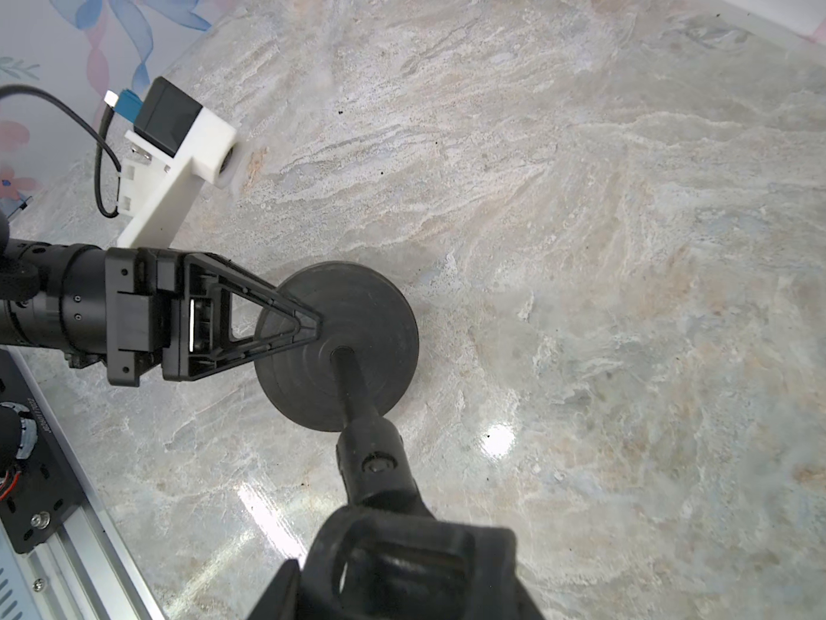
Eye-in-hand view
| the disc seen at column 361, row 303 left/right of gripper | Left. |
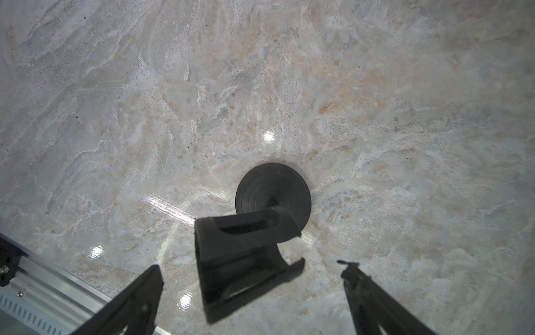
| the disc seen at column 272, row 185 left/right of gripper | Right. |
